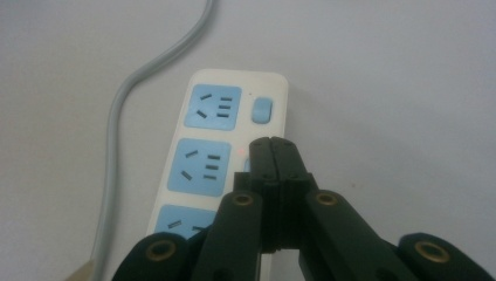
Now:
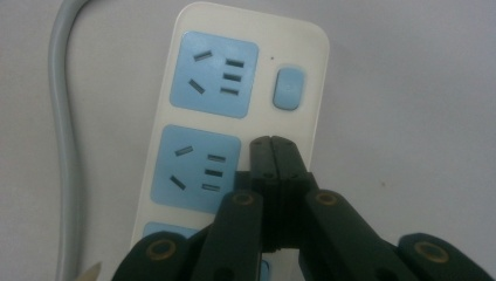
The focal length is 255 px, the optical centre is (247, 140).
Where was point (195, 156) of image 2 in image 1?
[199, 156]
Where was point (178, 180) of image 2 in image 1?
[187, 174]
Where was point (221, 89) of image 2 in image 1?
[217, 114]
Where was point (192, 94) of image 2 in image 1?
[198, 119]
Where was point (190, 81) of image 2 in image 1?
[197, 111]
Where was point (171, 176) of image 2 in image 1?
[182, 171]
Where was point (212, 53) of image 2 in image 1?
[212, 94]
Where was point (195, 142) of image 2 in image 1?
[200, 147]
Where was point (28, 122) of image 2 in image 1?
[88, 156]
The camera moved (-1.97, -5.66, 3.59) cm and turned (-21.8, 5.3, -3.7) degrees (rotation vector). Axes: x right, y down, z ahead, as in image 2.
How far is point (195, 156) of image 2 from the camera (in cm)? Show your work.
In image 1: (199, 156)
Lens distortion: small
Corrected for the turn = (199, 156) rotated by (21.8, -5.3, 3.7) degrees = (173, 51)
Disparity in y = 51 - 156 = -105 px
Pixels from centre = 51 - 140 = -89 px
Depth = (focal length * move down - pixels from centre * move ahead) / disparity = (255 * (-5.66) - (-89) * 3.59) / (-105) = (-1443.3 - (-319.51)) / (-105) = -1123.79 / (-105) = 10.7 cm
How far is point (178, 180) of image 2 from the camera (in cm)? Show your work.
In image 1: (187, 174)
Lens distortion: small
Corrected for the turn = (187, 174) rotated by (21.8, -5.3, 3.7) degrees = (160, 70)
Disparity in y = 70 - 180 = -110 px
Pixels from centre = 70 - 140 = -70 px
Depth = (focal length * move down - pixels from centre * move ahead) / disparity = (255 * (-5.66) - (-70) * 3.59) / (-110) = (-1443.3 - (-251.3)) / (-110) = -1192 / (-110) = 10.8 cm
